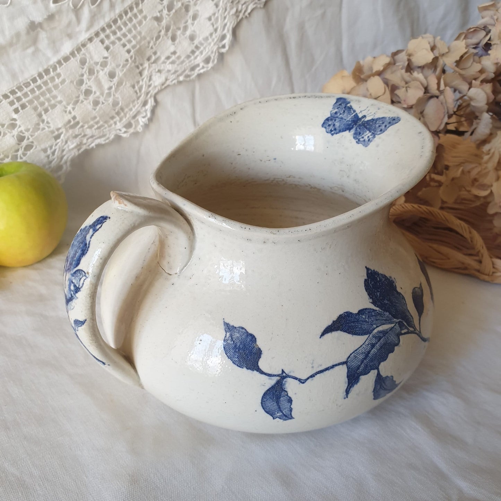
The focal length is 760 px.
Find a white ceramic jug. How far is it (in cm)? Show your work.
Pixel: (264, 267)
Edge pixels: (104, 367), (432, 159)
Apparent span = sqrt((432 - 104)**2 + (367 - 159)**2) = 388 px
Actual span ~ 23.0 cm
Distance from the camera = focal length * actual span / apparent span = 760 * 23.0 / 388 = 45.1 cm
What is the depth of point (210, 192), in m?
0.54
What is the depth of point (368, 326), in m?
0.44
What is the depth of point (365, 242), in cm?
44.8
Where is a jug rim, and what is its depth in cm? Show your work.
Pixel: (318, 225)
Edge pixels: (154, 191), (434, 157)
Apparent span = sqrt((434 - 154)**2 + (191 - 157)**2) = 282 px
Actual span ~ 15.8 cm
Distance from the camera = focal length * actual span / apparent span = 760 * 15.8 / 282 = 42.6 cm
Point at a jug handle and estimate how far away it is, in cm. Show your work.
Pixel: (100, 253)
Edge pixels: (84, 346), (145, 197)
Apparent span = sqrt((145 - 84)**2 + (346 - 197)**2) = 161 px
Actual span ~ 9.2 cm
Distance from the camera = focal length * actual span / apparent span = 760 * 9.2 / 161 = 43.4 cm
